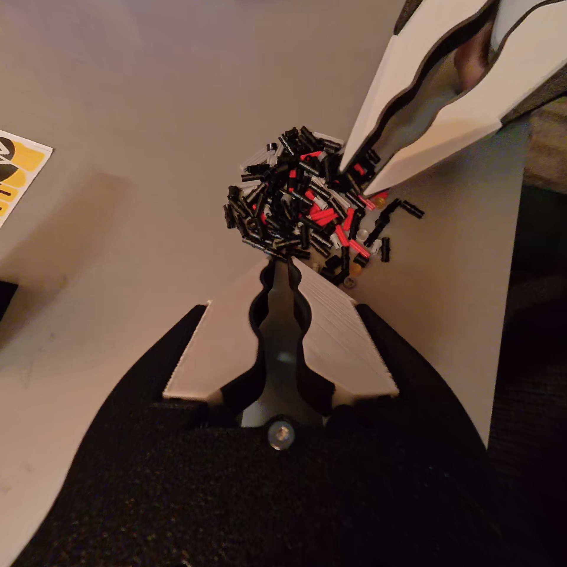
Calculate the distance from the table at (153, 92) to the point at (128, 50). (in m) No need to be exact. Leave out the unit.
0.05
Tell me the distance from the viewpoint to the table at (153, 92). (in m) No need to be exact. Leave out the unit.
0.18
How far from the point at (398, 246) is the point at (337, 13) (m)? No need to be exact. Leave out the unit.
0.22
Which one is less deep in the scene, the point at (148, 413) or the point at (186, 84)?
point at (148, 413)
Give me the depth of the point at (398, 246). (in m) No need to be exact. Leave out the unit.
0.16
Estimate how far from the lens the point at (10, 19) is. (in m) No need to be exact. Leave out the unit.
0.20
